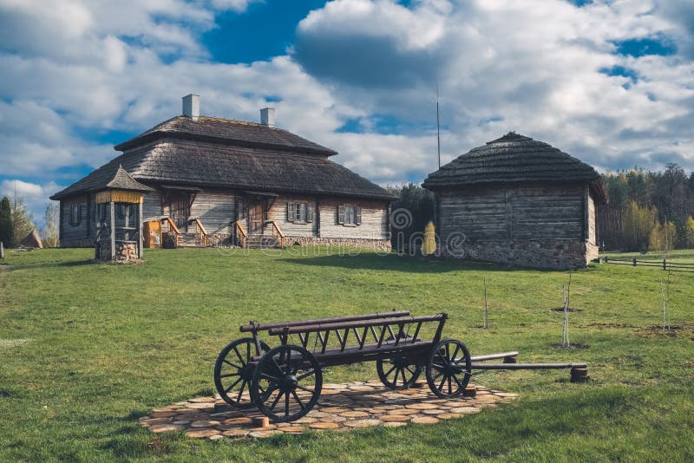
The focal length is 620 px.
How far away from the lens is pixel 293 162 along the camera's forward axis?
36.2m

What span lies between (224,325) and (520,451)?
9.12m

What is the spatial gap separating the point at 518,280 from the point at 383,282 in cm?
514

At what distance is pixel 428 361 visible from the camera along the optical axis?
24.2 ft

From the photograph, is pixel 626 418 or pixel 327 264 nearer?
pixel 626 418

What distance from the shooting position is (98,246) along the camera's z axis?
22.4 metres

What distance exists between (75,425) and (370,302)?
35.8 ft

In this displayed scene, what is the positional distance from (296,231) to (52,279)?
1637cm

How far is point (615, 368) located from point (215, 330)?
7.63m

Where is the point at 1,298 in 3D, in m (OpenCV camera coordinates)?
(-8.89, 1.73, 16.03)

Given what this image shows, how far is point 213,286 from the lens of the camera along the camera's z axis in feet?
59.9

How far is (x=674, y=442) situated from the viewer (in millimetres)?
5242

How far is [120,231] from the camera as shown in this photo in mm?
28891

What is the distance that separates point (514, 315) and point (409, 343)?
9.36 metres

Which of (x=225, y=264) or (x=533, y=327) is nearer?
(x=533, y=327)

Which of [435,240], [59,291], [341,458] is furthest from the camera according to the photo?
[435,240]

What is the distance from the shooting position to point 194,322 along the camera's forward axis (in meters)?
13.6

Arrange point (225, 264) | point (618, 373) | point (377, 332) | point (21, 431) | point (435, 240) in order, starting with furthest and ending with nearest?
point (435, 240) > point (225, 264) > point (377, 332) > point (618, 373) > point (21, 431)

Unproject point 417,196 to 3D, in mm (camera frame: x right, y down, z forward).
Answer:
(7785, -3869, 68625)

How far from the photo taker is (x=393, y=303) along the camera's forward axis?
16844 millimetres

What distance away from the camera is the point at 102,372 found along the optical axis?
938 cm

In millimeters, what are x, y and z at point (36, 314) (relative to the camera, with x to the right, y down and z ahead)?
(-7103, 1897, 14273)

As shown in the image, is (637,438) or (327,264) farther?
(327,264)
